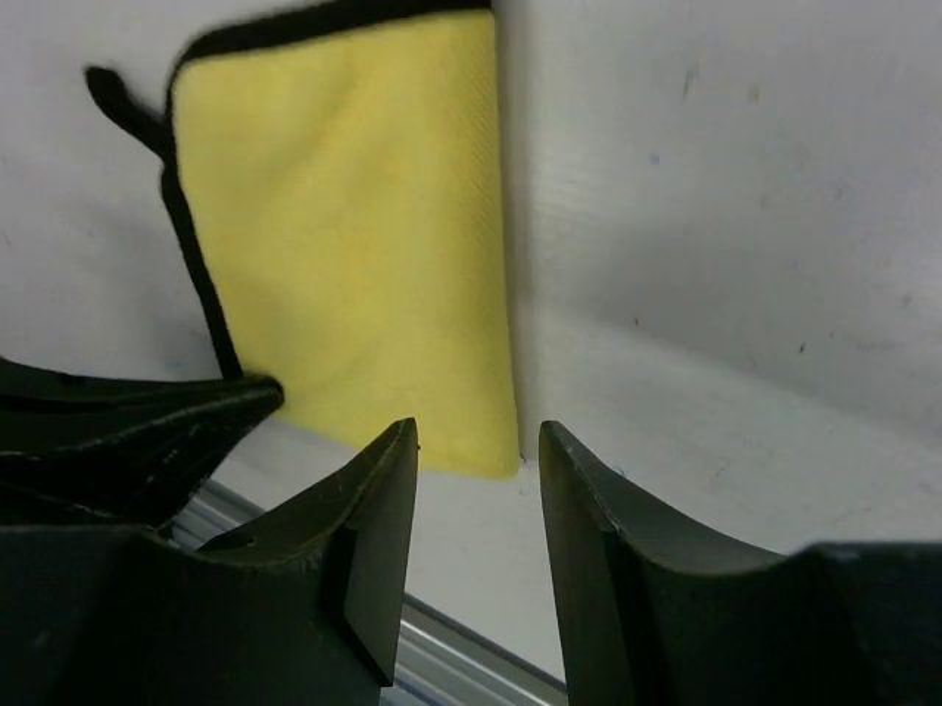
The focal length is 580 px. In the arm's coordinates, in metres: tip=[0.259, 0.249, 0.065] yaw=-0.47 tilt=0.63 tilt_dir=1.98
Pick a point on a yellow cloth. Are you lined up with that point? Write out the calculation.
Yellow cloth: pixel (339, 161)
Spot straight below the gripper: (563, 345)
Error right in the picture ~ -0.070 m
Error up in the picture ~ 0.058 m
Picture right, in the arm's axes = (cos(yaw), sin(yaw)) = (cos(-0.47), sin(-0.47)) = (0.892, -0.453)
Picture up, in the arm's axes = (-sin(yaw), cos(yaw)) = (0.453, 0.892)
Move = error right * picture right + error up * picture up = -0.070 * (0.892, -0.453) + 0.058 * (0.453, 0.892) = (-0.036, 0.083) m
Target = tip + move = (0.259, 0.249) + (-0.036, 0.083) = (0.223, 0.332) m
Length of the move = sqrt((-0.036)**2 + 0.083**2) = 0.090 m
Lined up (within 0.02 m)? 0.090 >= 0.02, so no
